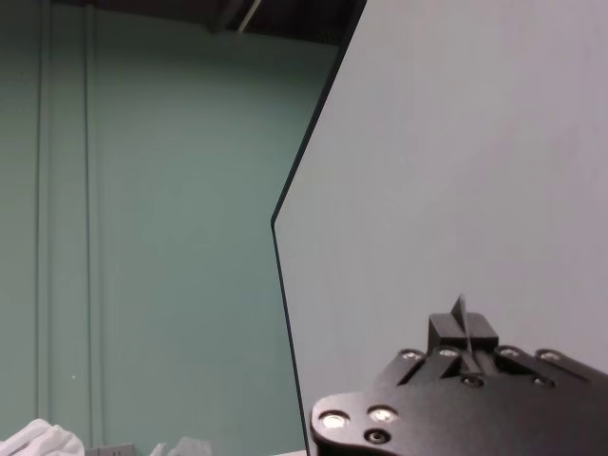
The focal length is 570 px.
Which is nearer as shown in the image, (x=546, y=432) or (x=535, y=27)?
(x=546, y=432)

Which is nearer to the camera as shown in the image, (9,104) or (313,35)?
(9,104)

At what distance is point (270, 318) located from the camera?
165.2cm

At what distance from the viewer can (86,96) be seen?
172.4cm

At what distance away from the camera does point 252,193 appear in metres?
1.800

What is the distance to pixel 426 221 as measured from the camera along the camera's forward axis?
0.452m

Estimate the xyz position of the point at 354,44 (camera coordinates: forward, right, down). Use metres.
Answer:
(0.576, 0.042, -0.191)

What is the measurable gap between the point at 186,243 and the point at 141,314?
243 millimetres

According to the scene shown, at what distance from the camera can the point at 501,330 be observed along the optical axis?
365 millimetres

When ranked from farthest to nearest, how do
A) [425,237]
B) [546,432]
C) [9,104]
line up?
[9,104], [425,237], [546,432]

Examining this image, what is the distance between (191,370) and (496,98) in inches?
51.54

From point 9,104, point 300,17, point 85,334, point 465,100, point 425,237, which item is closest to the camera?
point 465,100

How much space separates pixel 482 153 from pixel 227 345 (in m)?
1.298

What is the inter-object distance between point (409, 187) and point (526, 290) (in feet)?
0.522

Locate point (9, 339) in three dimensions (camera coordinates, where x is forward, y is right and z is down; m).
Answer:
(1.388, -0.724, 0.248)

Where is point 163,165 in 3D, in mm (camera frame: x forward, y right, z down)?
(1725, -445, -210)

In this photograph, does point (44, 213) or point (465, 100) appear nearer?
point (465, 100)

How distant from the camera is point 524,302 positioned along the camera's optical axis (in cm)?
34.2

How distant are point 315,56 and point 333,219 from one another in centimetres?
161.0

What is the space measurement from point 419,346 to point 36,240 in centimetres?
130.7

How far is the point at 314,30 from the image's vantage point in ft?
7.038

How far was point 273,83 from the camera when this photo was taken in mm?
2010

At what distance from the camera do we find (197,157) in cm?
177.9
